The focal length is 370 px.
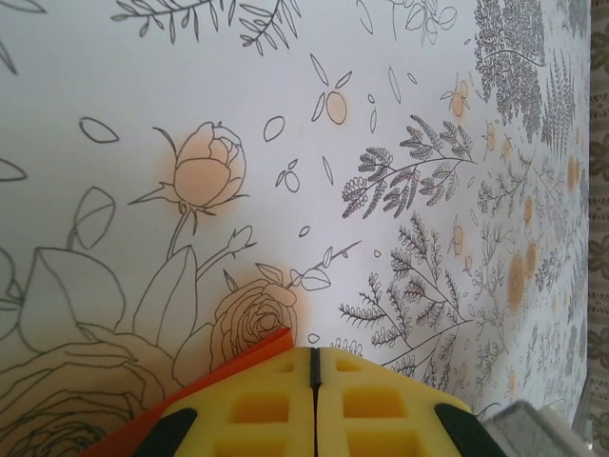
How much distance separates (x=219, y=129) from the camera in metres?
0.079

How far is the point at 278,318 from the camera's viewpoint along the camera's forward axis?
0.305 feet

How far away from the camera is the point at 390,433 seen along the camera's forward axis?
0.057 m

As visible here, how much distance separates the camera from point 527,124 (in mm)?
256

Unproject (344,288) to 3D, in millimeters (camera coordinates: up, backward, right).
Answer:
(-18, -112, 11)

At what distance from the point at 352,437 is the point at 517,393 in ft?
0.859

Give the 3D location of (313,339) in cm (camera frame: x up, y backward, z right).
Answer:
(-3.1, -10.3, 0.2)

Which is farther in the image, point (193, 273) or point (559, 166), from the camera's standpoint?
point (559, 166)

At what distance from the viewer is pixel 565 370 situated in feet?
1.318

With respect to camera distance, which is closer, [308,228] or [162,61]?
[162,61]

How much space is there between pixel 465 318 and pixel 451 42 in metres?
0.130

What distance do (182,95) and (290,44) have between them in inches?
1.39

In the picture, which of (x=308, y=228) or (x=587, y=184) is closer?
(x=308, y=228)

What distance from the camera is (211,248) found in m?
0.079

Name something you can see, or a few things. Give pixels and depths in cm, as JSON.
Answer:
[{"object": "paper", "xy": [243, 362], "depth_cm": 8.3}]

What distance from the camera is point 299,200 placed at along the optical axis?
9.7 cm

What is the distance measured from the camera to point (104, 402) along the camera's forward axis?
6.4 cm

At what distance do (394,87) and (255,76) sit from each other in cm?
6.3
